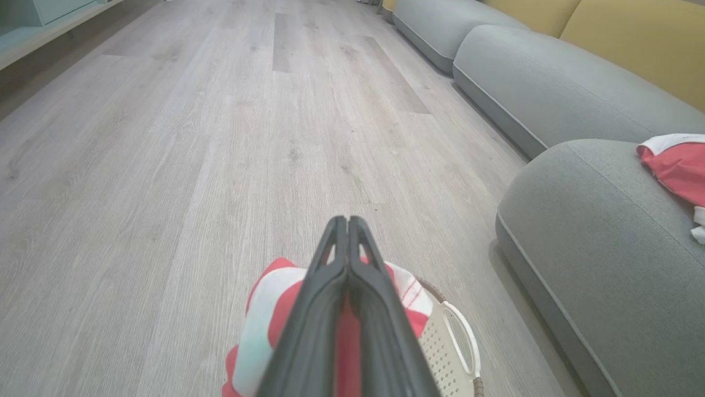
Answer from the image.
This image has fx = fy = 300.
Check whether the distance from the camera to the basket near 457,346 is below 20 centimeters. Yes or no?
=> no
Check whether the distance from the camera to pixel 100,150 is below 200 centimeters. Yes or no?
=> yes
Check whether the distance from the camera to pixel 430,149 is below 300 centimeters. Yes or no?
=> yes
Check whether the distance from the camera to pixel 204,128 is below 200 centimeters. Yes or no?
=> yes
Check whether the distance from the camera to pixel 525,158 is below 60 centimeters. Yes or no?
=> no
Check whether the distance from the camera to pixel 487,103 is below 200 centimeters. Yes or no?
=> yes
